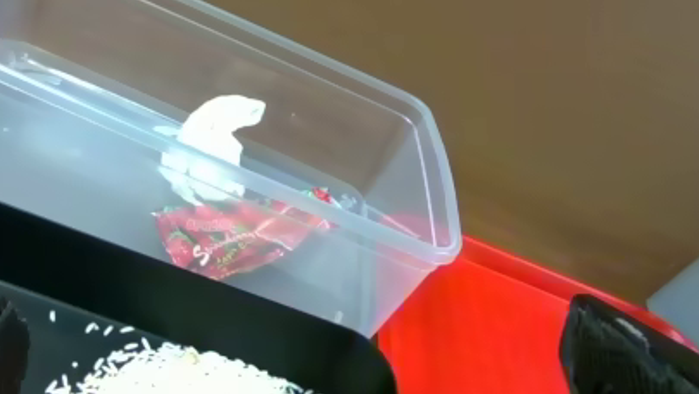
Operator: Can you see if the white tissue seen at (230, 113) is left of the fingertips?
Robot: Yes
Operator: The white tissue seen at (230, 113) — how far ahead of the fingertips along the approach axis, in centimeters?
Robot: The white tissue seen at (230, 113) is 27.4 cm ahead.
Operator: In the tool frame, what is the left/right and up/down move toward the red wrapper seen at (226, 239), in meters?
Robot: In the gripper frame, pointing the fingers straight at the red wrapper seen at (226, 239) calls for a shift of 0.033 m left and 0.099 m down.
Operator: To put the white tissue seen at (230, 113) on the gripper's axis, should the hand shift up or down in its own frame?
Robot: In the gripper's frame, pointing straight at the white tissue seen at (230, 113) requires the gripper to move down.
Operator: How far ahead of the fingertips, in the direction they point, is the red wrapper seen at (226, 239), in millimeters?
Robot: Still 153 mm.
